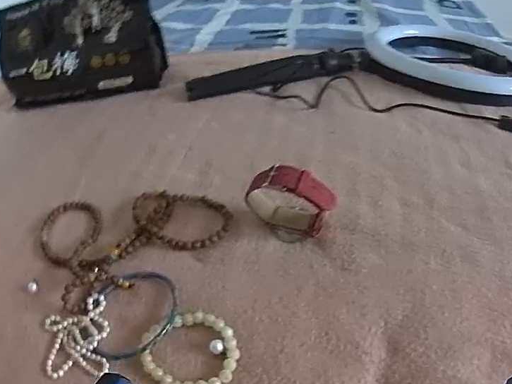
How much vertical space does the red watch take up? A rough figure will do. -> about 5 centimeters
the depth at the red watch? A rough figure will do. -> about 35 centimeters
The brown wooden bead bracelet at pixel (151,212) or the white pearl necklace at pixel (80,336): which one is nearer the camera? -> the white pearl necklace
